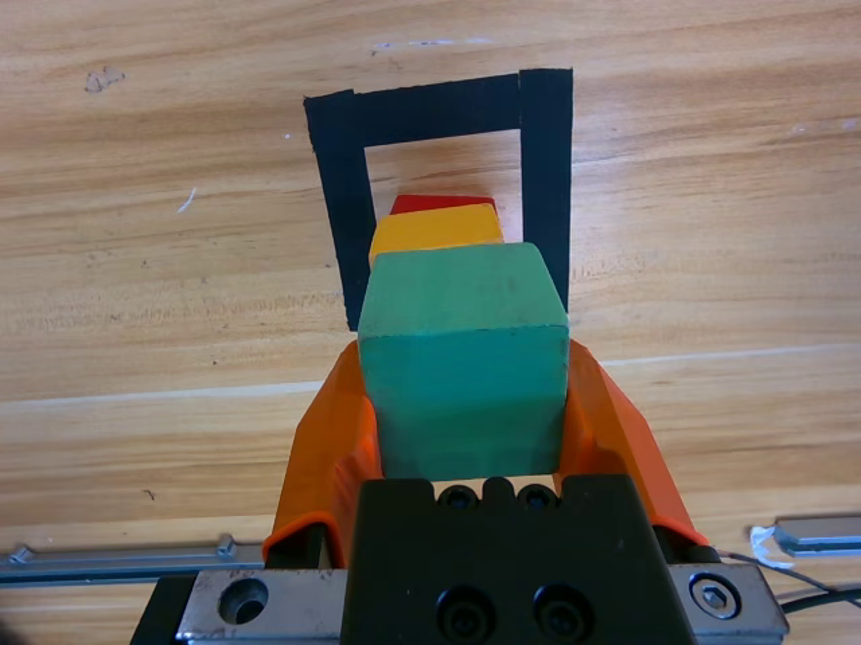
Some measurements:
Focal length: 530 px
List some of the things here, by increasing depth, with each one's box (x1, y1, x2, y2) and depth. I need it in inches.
red block: [390, 195, 496, 215]; 8.5 in
metal rail: [0, 535, 264, 587]; 13.0 in

